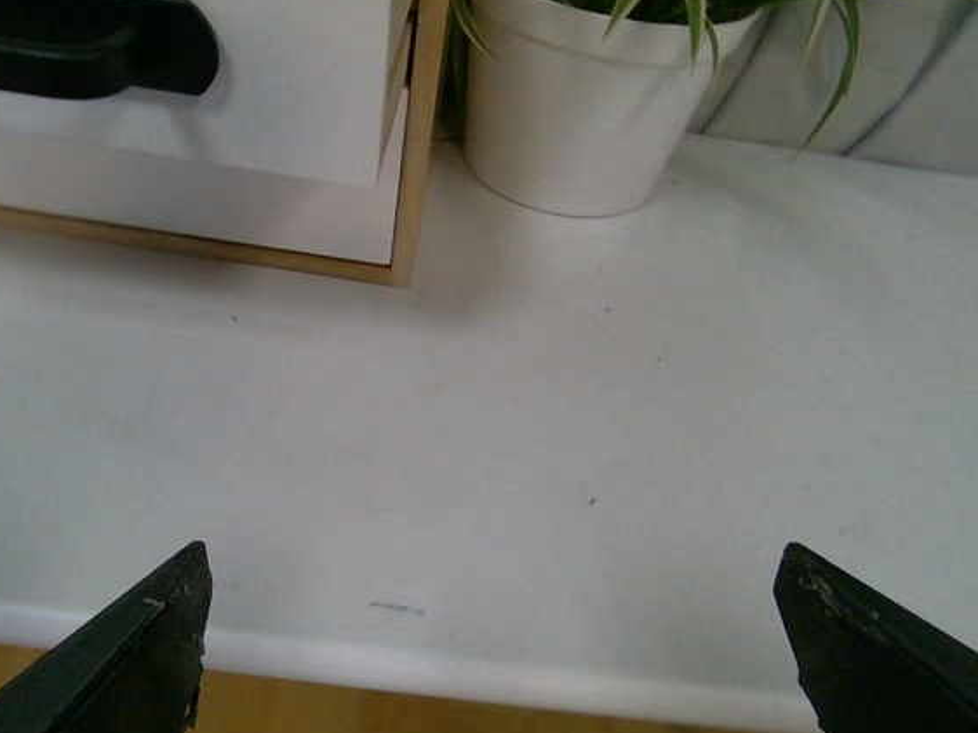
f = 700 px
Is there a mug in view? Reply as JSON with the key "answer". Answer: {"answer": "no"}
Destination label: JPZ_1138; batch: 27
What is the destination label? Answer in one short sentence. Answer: The destination label is JPZ_1138.
pointing line of jaws within 3.4 cm of the drawer at pixel (x=301, y=84) Answer: nope
How deep is the drawer at pixel (x=301, y=84) relative to the fingertips, in the gripper's pointing direction? In centimetres, please. Leave out the unit. Answer: 16.1
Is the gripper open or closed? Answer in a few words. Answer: It is open.
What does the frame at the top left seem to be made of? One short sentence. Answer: The frame seems to be made of wood.
